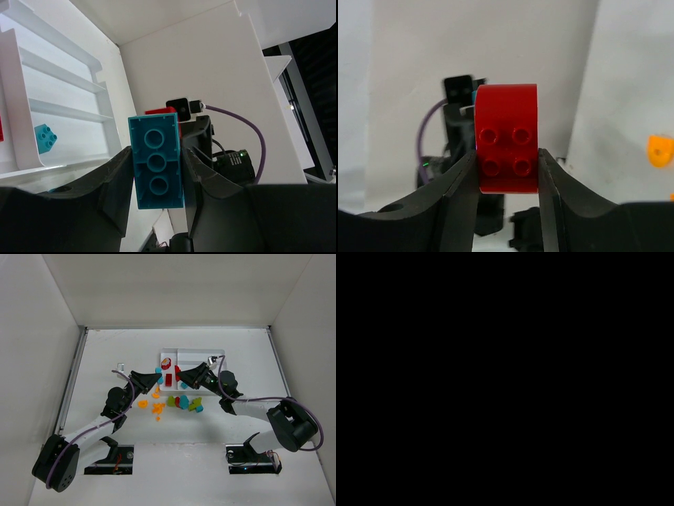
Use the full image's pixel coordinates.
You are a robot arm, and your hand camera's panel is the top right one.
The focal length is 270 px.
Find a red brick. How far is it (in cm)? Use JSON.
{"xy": [507, 138], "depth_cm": 13.3}
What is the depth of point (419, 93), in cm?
71.4
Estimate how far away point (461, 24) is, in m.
0.683
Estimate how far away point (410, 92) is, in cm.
71.0
